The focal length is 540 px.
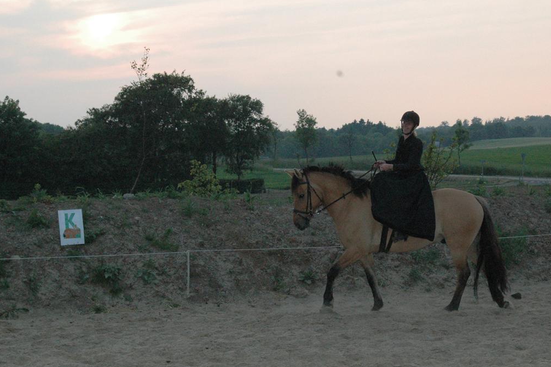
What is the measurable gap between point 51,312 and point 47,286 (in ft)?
2.04

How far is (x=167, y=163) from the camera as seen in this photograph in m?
33.2

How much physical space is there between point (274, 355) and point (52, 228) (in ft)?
19.6

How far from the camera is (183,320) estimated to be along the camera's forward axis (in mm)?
8377

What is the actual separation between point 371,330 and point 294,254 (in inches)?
143

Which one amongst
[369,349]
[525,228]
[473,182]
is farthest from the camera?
[473,182]

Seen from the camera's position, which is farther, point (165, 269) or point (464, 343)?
point (165, 269)

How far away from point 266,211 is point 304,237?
4.05ft

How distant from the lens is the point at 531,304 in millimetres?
8967

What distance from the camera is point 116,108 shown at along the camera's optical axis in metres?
33.3

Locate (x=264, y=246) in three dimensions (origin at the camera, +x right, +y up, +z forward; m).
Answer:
(-0.22, -1.29, 11.13)

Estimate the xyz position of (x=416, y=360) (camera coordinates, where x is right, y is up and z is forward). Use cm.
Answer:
(163, -203, 623)

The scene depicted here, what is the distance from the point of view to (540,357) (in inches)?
243

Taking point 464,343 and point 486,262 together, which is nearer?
point 464,343

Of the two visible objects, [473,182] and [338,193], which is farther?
[473,182]

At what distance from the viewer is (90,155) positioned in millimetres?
28725

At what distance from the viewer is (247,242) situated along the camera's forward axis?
1108 cm

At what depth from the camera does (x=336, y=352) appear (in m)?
6.54

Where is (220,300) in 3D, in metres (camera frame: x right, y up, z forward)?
(-0.97, -2.07, 9.69)

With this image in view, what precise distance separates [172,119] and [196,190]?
632 inches

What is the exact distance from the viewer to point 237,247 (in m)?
10.9

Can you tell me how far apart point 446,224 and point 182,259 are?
495 cm

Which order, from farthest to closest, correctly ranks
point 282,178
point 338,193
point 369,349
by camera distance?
point 282,178
point 338,193
point 369,349
